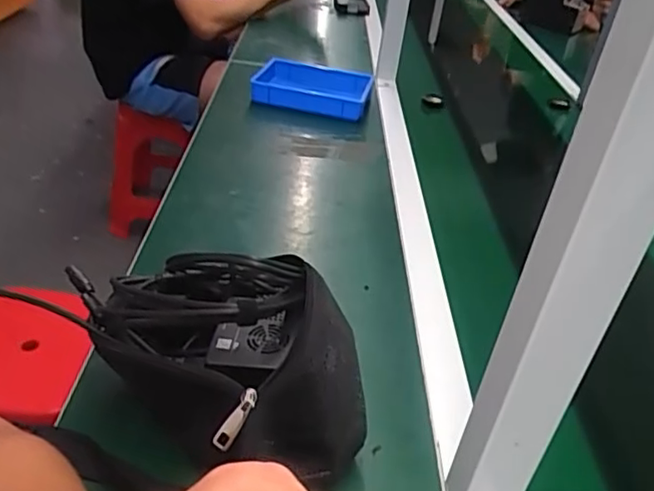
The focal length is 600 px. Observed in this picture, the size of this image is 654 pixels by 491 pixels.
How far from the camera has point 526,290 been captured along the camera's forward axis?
362mm

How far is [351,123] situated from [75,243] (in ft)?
3.81

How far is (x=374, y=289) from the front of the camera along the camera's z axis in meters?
0.65

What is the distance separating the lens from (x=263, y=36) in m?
1.39

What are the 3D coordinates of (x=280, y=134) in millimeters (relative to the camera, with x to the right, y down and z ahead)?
(-72, -173, 954)

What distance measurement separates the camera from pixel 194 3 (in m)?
1.41

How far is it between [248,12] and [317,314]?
1210 millimetres

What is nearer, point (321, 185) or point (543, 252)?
point (543, 252)

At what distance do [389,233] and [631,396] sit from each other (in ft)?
1.11

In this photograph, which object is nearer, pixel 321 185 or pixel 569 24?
pixel 321 185

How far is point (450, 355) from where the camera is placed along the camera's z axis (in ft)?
1.94

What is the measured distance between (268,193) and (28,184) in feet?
5.03

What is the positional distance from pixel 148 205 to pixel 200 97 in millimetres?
379

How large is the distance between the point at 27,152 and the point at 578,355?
2.16 metres

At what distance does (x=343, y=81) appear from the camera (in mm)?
1107

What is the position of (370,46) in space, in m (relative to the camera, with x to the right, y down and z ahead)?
(0.102, -0.464, 1.421)

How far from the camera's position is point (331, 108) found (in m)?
1.02

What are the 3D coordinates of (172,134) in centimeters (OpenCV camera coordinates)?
(-41.9, -30.1, 167.4)

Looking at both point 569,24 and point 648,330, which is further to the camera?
point 569,24

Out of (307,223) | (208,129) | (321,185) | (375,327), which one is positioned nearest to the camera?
(375,327)

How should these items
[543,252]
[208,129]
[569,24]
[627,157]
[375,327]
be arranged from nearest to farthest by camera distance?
[627,157] → [543,252] → [375,327] → [208,129] → [569,24]

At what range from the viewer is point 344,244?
71.3 centimetres

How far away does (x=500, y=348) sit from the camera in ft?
1.27
